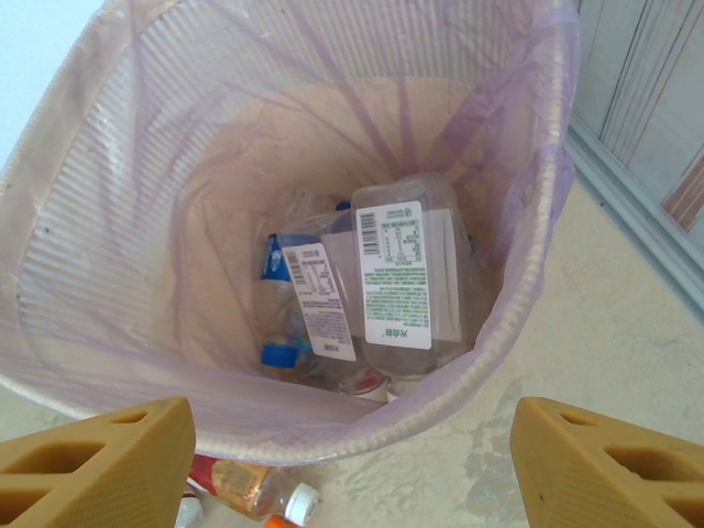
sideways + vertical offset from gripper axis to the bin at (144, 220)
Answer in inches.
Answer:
5.3 in to the left, 1.1 in down
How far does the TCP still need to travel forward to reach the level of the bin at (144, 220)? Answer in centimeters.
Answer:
around 18.9 cm
